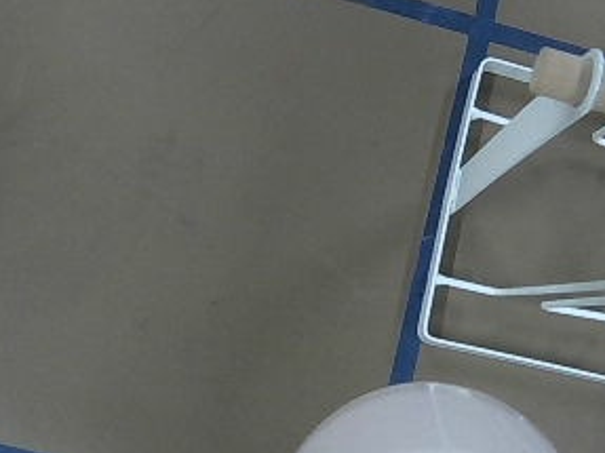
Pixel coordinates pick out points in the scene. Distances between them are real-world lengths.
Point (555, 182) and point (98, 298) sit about 21 centimeters from each other.
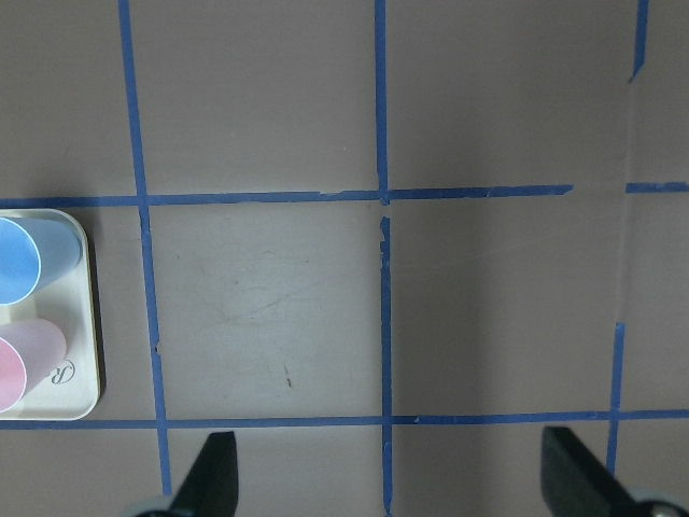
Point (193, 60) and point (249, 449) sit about 40 centimeters from each other.
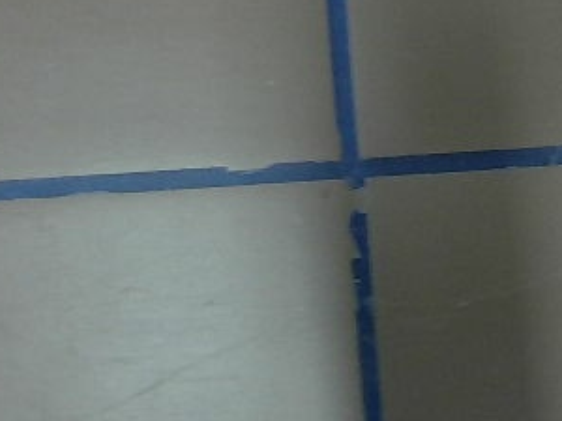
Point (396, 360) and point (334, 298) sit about 5 centimeters from each other.
